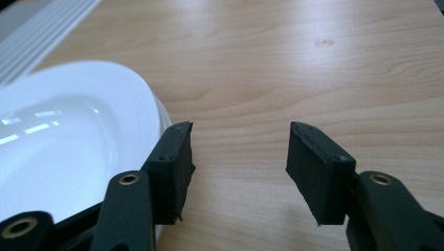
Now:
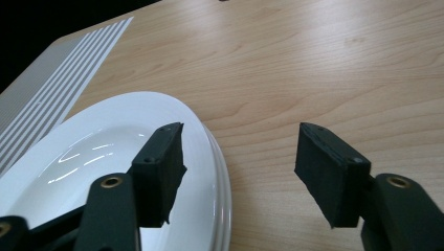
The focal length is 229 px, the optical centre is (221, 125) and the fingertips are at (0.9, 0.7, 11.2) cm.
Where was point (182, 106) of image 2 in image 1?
[144, 85]
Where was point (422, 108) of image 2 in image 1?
[371, 112]
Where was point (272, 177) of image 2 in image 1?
[225, 163]
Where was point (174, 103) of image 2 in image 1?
[138, 81]
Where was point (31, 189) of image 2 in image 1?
out of view
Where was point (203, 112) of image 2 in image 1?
[167, 93]
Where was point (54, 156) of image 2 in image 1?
out of view
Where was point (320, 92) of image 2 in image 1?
[284, 87]
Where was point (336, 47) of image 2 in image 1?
[307, 46]
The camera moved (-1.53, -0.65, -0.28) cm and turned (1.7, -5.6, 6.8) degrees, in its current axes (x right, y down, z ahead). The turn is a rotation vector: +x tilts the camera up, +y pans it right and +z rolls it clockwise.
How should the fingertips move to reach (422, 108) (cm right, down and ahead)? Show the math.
Match in image 1: (371, 112)
Lens distortion: small
Corrected for the turn = (371, 112) rotated by (-1.7, 5.6, -6.8) degrees = (402, 98)
Shift in x = 402 − 422 = -20 px
Pixels from centre = 402 − 221 = 181 px
Depth = (focal length × move right − pixels from centre × move ahead) ÷ shift = (229 × (-1.53) − 181 × (-0.28)) ÷ (-20) = (-350.37 − (-50.68)) ÷ (-20) = -299.69 ÷ (-20) = 15.0 cm
Right of the camera ≈ 13.4 cm
Down from the camera ≈ -1.1 cm
From the fingertips = (right, down, depth) − fingertips = (13.4, -1.1, 15.0) − (0.9, 0.7, 11.2) = (12.5, -1.8, 3.8) cm
Is that point where the fingertips would close? no
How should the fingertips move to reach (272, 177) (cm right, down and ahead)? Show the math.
Match in image 1: (225, 163)
Lens distortion: small
Corrected for the turn = (225, 163) rotated by (-1.7, 5.6, -6.8) degrees = (252, 168)
Shift in x = 252 − 272 = -20 px
Pixels from centre = 252 − 221 = 31 px
Depth = (focal length × move right − pixels from centre × move ahead) ÷ shift = (229 × (-1.53) − 31 × (-0.28)) ÷ (-20) = (-350.37 − (-8.68)) ÷ (-20) = -341.69 ÷ (-20) = 17.1 cm
Right of the camera = (x − centre x) × depth ÷ focal length = (272 − 221) × 17.1 ÷ 229 = 3.8 cm
Down from the camera = (y − centre y) × depth ÷ focal length = (177 − 125) × 17.1 ÷ 229 = 3.9 cm
From the fingertips = (right, down, depth) − fingertips = (3.8, 3.9, 17.1) − (0.9, 0.7, 11.2) = (2.9, 3.2, 5.9) cm
Is that point where the fingertips would close? no
